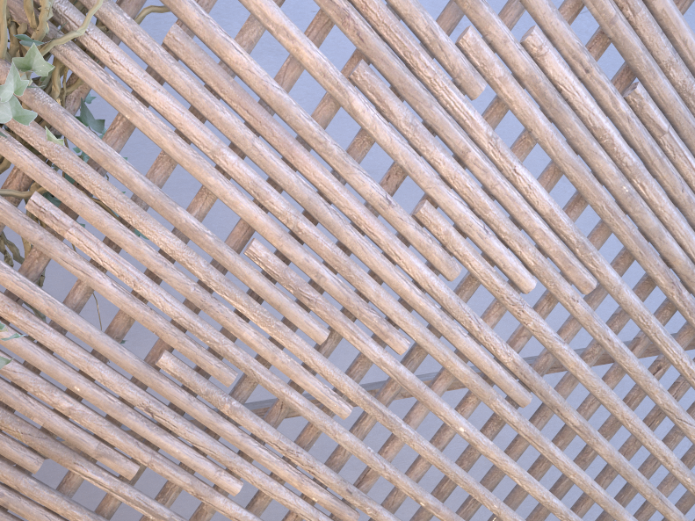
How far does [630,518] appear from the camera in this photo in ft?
5.04

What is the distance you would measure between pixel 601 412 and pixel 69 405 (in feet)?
7.42

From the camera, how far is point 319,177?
1320 millimetres

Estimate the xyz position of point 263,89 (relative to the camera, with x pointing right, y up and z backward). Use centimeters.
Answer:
(-13, 24, -129)

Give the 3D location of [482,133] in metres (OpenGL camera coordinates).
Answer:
(0.23, 0.20, -1.40)

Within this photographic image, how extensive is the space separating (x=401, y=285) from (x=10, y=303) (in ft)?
2.12

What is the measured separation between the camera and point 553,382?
2845mm

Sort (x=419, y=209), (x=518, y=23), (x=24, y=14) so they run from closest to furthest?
(x=24, y=14)
(x=419, y=209)
(x=518, y=23)

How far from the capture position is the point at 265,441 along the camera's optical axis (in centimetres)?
131

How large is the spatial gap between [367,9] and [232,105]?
0.84 ft

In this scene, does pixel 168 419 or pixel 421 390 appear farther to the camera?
pixel 421 390

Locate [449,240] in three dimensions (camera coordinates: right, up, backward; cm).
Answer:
(18, 3, -139)

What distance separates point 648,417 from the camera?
161 cm

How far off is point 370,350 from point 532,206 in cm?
39

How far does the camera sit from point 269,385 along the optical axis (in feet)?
4.27

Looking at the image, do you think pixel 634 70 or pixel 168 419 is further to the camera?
pixel 634 70

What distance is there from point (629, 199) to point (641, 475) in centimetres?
56

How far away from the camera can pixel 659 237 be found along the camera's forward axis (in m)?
1.51

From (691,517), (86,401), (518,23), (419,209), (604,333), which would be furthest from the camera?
(691,517)

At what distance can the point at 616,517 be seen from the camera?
1.53 m

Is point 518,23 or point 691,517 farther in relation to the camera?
point 691,517

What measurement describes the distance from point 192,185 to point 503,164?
1.41 meters

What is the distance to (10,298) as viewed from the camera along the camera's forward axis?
121 centimetres
